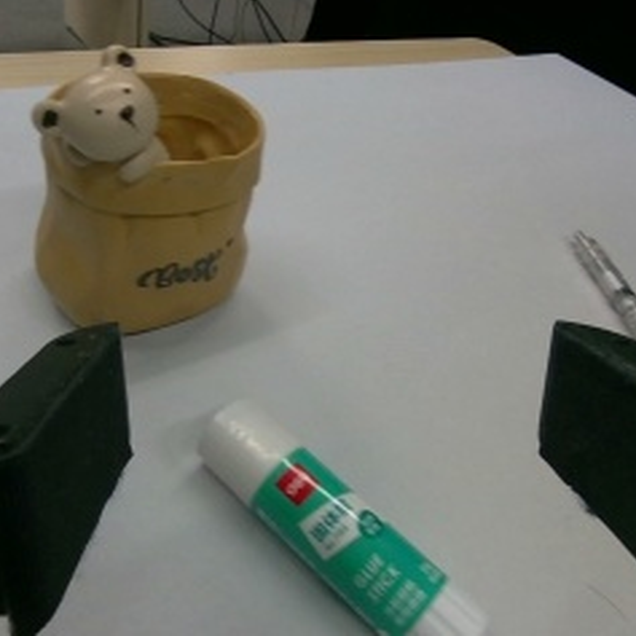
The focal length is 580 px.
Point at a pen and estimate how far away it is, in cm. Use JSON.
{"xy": [631, 309], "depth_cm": 29.9}
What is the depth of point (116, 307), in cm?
21.3
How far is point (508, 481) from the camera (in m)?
0.217
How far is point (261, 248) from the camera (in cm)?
28.9
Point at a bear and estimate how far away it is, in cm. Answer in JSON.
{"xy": [103, 116], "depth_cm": 15.9}
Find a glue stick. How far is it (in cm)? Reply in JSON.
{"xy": [390, 583], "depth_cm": 15.7}
